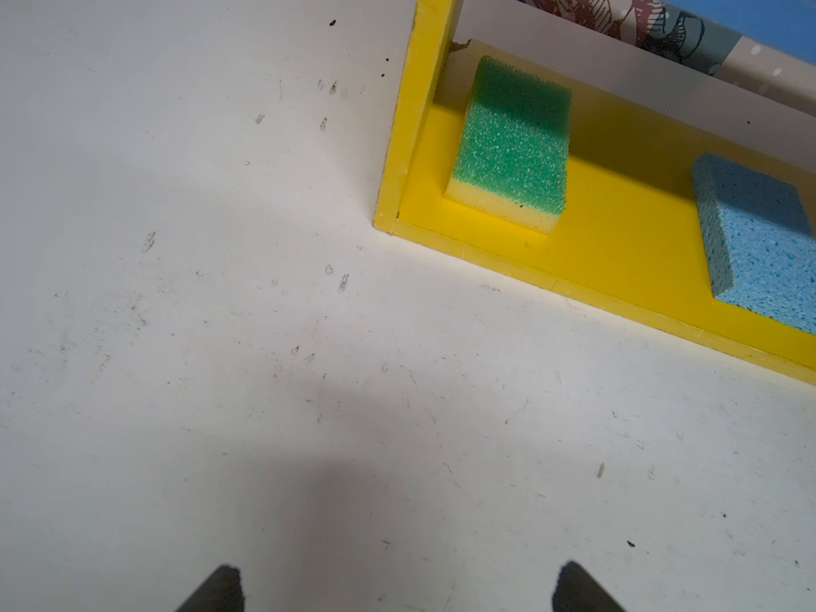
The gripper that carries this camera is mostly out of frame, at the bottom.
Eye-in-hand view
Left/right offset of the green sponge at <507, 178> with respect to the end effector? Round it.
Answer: right 0.06 meters
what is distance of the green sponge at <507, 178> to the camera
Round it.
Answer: around 0.23 meters
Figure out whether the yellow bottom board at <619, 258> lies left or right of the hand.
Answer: right
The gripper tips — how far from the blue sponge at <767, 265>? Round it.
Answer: around 0.30 meters
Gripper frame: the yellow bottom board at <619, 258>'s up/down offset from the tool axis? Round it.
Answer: up 0.02 meters
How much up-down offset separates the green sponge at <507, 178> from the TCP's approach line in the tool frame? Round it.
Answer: up 0.07 meters
